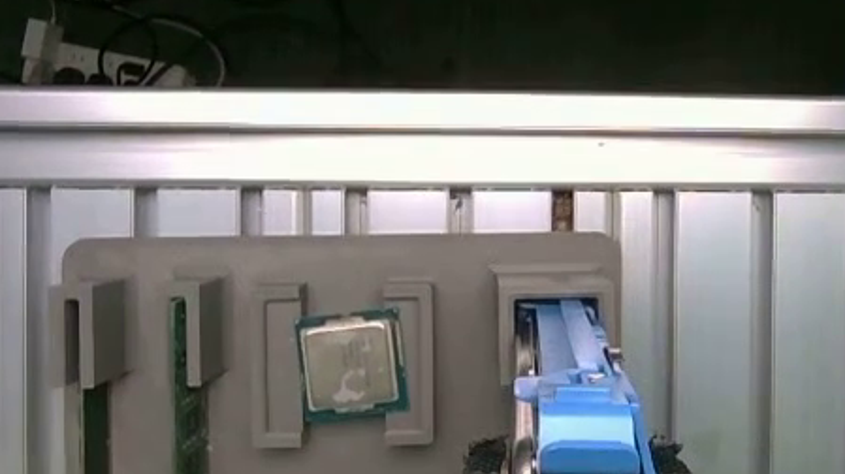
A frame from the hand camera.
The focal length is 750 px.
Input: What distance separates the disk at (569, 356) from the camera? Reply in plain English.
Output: From the viewpoint of this photo, the disk at (569, 356) is 7.1 inches away.
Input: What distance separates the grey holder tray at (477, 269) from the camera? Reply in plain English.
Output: From the viewpoint of this photo, the grey holder tray at (477, 269) is 11.1 inches away.
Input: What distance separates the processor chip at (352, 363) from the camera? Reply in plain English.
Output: From the viewpoint of this photo, the processor chip at (352, 363) is 10.5 inches away.
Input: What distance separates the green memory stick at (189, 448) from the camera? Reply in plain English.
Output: From the viewpoint of this photo, the green memory stick at (189, 448) is 10.2 inches away.
